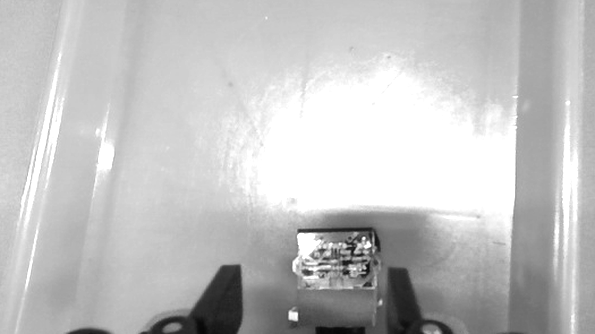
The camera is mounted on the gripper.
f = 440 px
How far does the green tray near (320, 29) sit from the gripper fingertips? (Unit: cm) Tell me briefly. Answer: From the fingertips, the distance to the green tray near (320, 29) comes to 13.2 centimeters.
